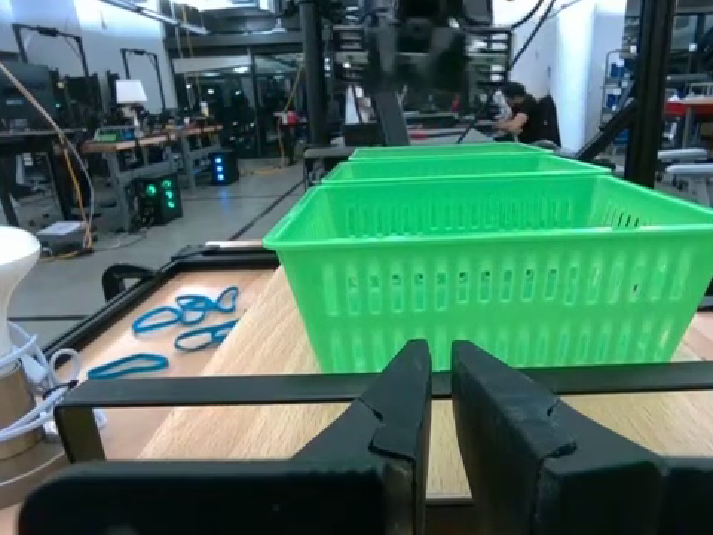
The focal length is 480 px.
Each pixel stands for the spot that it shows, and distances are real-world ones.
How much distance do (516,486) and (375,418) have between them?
2.2 cm

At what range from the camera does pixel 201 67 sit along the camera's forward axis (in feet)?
16.650

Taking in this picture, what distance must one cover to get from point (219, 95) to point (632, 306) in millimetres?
5481

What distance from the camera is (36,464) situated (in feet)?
1.166

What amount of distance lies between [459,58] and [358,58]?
106mm

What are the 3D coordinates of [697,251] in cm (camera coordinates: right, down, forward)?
(15.8, -0.7, 20.9)

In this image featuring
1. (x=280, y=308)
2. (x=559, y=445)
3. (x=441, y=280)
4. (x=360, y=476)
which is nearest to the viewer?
(x=360, y=476)

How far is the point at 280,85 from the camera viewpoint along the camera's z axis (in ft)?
16.941

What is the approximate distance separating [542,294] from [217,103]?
547.1cm

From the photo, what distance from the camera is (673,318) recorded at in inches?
8.78

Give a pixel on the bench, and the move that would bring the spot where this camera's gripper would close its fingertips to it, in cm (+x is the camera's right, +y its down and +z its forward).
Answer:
(251, 349), offset (-8.9, 3.6, 22.2)

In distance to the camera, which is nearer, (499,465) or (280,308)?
(499,465)

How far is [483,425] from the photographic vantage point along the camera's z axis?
78mm

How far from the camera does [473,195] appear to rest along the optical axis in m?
0.352

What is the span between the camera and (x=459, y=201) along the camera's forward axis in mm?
354

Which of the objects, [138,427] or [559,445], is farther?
[138,427]

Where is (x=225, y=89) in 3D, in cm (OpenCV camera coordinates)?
(-135.9, -185.2, 514.5)

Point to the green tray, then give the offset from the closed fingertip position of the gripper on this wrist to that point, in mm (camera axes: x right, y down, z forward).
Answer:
(513,268), offset (54, -20, 111)

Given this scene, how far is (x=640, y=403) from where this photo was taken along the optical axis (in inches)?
9.33
